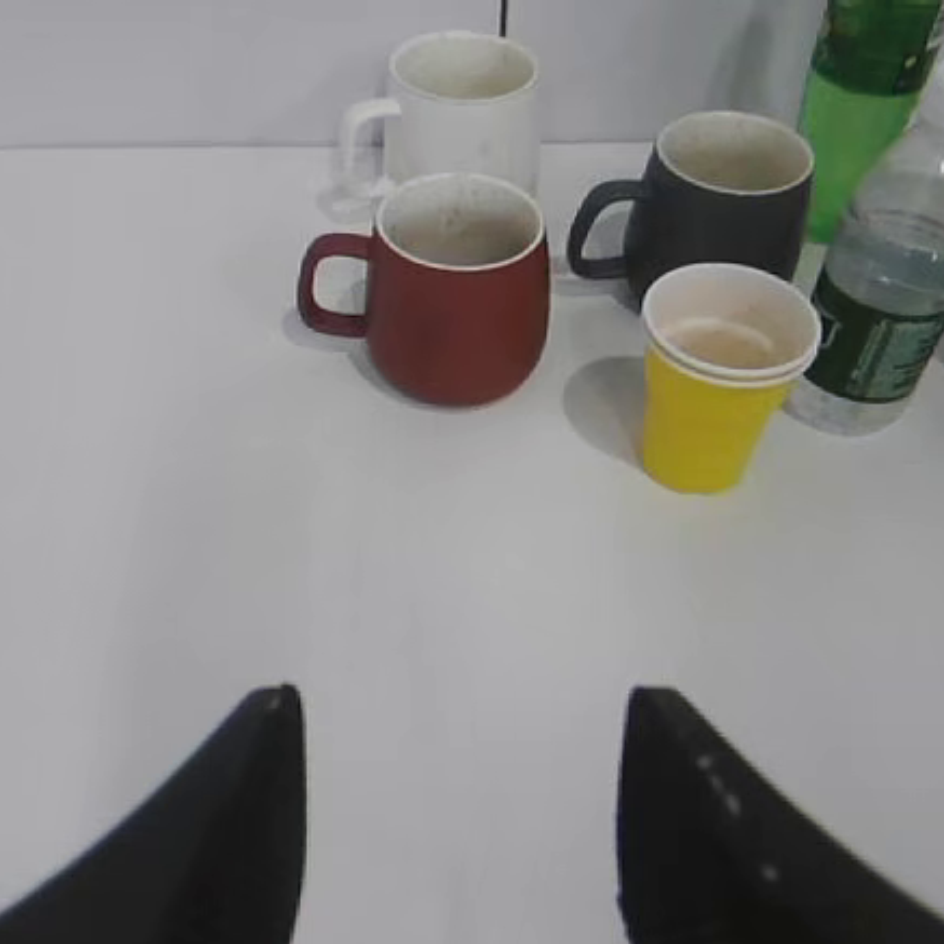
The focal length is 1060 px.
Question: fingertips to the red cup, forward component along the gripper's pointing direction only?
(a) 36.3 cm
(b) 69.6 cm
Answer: (a)

